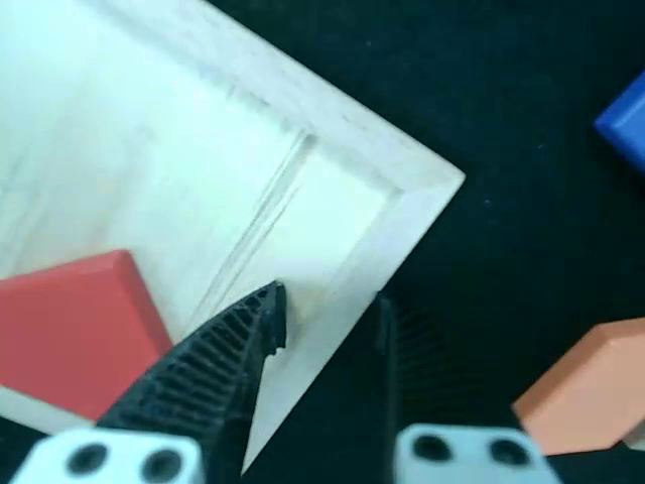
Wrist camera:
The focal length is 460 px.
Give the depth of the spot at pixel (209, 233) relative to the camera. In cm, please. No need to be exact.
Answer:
approx. 12 cm
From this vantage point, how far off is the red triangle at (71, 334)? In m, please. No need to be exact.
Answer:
approx. 0.12 m
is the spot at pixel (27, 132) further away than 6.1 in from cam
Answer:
no
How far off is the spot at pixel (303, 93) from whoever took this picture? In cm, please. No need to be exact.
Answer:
approx. 10 cm
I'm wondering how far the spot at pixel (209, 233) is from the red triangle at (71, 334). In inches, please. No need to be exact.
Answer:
approx. 2 in
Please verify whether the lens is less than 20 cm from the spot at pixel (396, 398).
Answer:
yes
